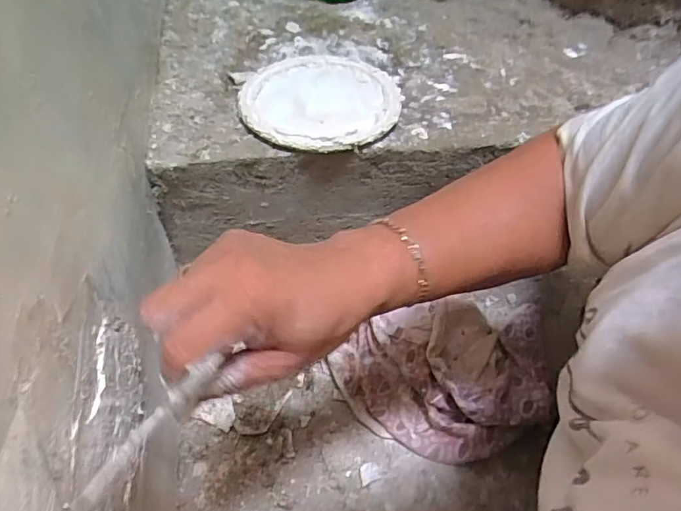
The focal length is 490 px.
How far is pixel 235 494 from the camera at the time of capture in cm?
51.7

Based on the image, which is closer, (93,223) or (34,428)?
(34,428)

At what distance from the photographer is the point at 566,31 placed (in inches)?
25.26

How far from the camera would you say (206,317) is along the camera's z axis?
0.23 meters

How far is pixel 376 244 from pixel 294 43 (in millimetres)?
442

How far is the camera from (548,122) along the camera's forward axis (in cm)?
54.0

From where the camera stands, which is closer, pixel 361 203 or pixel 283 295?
pixel 283 295

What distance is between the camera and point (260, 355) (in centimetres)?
25.4

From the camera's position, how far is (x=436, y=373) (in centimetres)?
54.0

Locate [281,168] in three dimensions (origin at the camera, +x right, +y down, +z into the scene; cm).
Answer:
(-6.3, -9.1, 50.5)

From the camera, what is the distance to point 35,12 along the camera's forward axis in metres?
0.26

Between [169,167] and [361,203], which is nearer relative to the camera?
[169,167]

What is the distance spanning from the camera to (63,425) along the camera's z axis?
0.25 m

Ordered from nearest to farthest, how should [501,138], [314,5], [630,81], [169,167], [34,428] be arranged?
[34,428], [169,167], [501,138], [630,81], [314,5]

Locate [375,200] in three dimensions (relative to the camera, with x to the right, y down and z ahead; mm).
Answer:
(39, -64, 570)

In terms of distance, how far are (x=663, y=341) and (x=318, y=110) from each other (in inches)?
15.29

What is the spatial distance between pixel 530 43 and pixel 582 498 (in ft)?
1.89

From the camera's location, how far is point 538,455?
0.56 meters

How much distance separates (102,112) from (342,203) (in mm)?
281

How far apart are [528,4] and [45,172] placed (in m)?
0.63

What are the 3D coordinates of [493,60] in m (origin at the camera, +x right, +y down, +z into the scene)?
(0.188, -0.242, 0.616)

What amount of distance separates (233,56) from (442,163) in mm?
298

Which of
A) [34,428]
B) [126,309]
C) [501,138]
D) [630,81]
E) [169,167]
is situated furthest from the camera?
[630,81]
